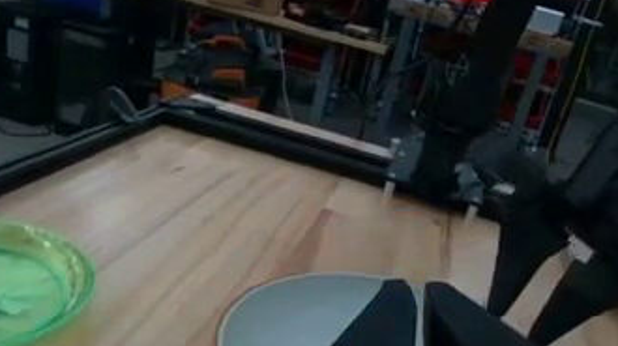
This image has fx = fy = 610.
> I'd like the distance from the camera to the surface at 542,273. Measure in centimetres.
Approximately 64.1 centimetres.
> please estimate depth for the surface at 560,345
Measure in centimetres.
Approximately 50.0 centimetres.
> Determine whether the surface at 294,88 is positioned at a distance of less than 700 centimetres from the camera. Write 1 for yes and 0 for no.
1
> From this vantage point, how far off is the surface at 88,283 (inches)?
Approximately 17.2 inches.
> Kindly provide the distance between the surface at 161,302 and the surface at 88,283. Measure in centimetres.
Approximately 5.2 centimetres.
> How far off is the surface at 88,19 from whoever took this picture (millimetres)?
Approximately 2884 millimetres.
